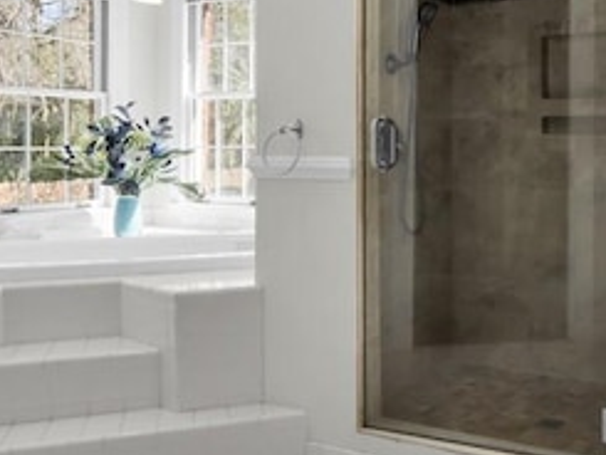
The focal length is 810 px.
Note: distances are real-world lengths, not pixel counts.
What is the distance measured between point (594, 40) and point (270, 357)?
159cm

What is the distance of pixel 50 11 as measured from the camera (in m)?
5.05

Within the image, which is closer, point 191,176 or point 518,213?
point 518,213

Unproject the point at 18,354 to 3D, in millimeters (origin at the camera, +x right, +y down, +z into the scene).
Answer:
(-923, 422, 3083)

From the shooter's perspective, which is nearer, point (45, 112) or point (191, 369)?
point (191, 369)

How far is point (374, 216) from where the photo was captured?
2.78 meters

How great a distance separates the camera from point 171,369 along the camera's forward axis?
3.00 m

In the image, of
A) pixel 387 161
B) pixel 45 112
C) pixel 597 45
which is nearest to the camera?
pixel 597 45

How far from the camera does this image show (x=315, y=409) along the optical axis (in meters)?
2.91

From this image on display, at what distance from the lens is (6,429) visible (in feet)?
9.67

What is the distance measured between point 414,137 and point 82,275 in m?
1.44

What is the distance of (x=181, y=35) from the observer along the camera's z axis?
5.27 meters

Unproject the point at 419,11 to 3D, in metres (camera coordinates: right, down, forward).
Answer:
(0.39, -0.73, 2.66)

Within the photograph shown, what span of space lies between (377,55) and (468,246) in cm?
72

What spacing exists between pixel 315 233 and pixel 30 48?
2842 millimetres

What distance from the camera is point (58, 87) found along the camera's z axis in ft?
16.8

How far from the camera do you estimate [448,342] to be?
272cm

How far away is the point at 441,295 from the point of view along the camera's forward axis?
2.74 metres

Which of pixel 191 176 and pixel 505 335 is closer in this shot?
pixel 505 335

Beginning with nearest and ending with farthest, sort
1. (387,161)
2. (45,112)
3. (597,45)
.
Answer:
(597,45)
(387,161)
(45,112)

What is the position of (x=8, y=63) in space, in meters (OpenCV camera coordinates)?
(-1.57, -0.93, 4.92)

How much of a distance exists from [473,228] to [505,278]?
20 centimetres

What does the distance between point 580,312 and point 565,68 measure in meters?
0.76
